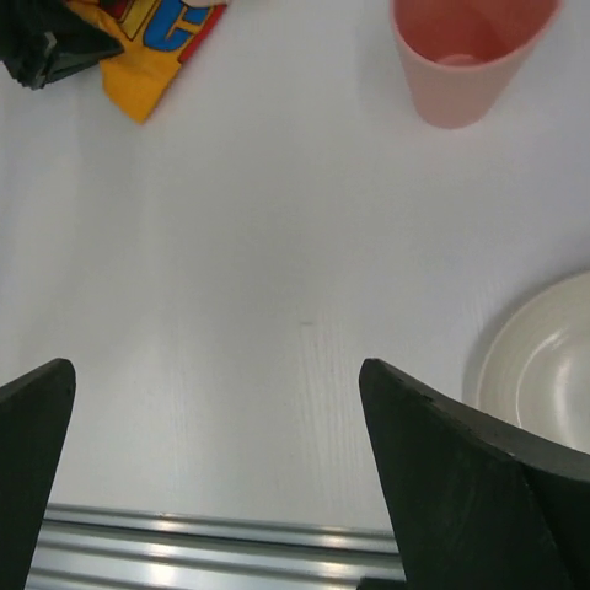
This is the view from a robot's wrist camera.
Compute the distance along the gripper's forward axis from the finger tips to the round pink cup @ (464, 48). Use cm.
29.7
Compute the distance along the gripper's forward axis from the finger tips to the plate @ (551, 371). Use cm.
9.9
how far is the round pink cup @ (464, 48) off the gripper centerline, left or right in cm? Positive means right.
+18.4
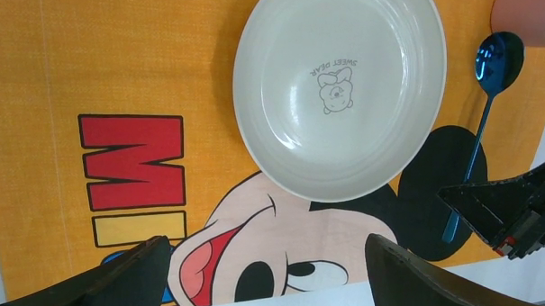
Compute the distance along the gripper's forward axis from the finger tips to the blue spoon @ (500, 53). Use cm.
24.3
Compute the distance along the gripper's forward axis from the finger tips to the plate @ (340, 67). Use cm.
20.1
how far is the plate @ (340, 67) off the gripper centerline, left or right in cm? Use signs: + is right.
+6.4
